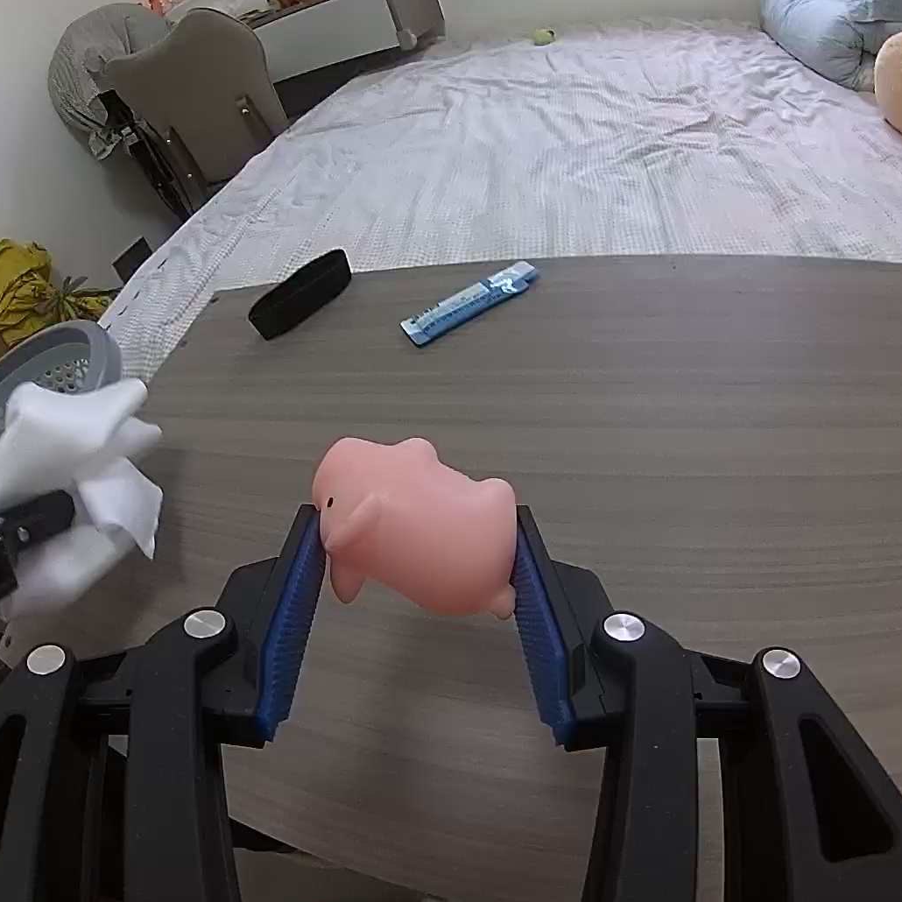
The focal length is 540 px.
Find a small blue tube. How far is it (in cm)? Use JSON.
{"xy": [514, 278], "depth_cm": 29.5}
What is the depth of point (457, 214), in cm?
56.4
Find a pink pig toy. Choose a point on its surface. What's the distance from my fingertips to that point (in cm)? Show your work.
Where the fingertips would meet: at (416, 549), depth ≈ 12.9 cm
Pink pig toy: at (412, 524), depth ≈ 10.0 cm
Forward = object depth − fingertip depth = 10.0 − 12.9 = -2.9 cm
Right of the fingertips ≈ -0.1 cm
Down from the fingertips ≈ -1.3 cm
Distance = √(forward² + right² + down²) = √((-2.9)² + (-0.1)² + (-1.3)²) = 3.2 cm
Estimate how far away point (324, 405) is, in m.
0.275
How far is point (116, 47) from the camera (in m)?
1.103
